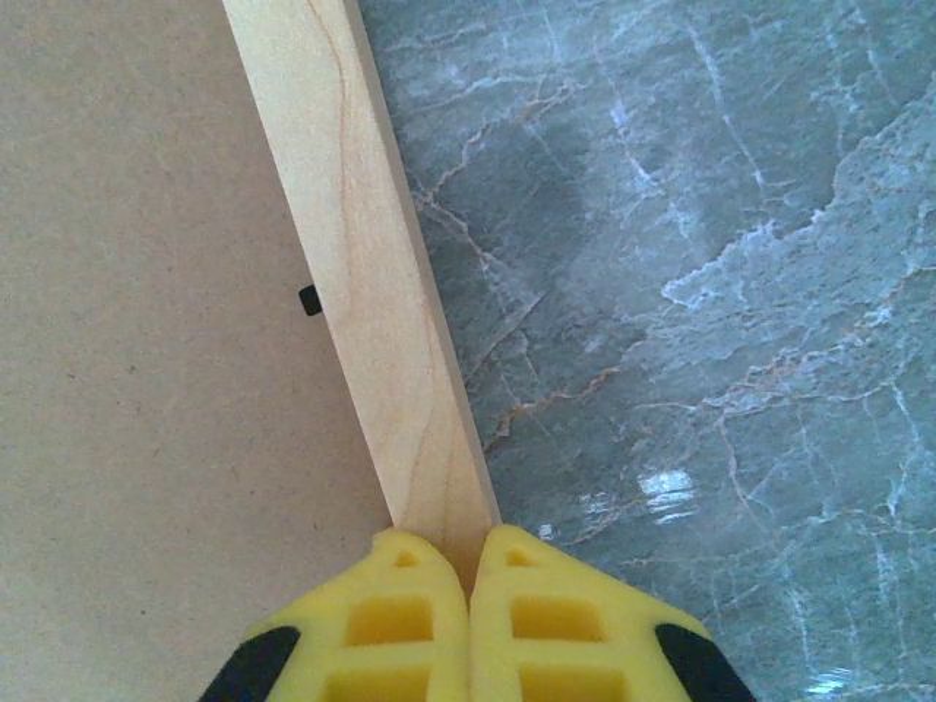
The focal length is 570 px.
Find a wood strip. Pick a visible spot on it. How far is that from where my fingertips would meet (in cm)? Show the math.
Where the fingertips would meet: at (476, 561), depth ≈ 9.3 cm
Wood strip: at (307, 59), depth ≈ 7.5 cm
Ahead = object depth - fingertip depth = 7.5 - 9.3 = -1.8 cm
Right of the fingertips ≈ -2.2 cm
Down from the fingertips ≈ -7.3 cm
Total distance = √(ahead² + right² + down²) = √((-1.8)² + (-2.2)² + (-7.3)²) = 7.8 cm
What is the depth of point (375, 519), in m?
0.105
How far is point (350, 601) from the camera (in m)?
0.069
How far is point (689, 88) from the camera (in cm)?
8.7
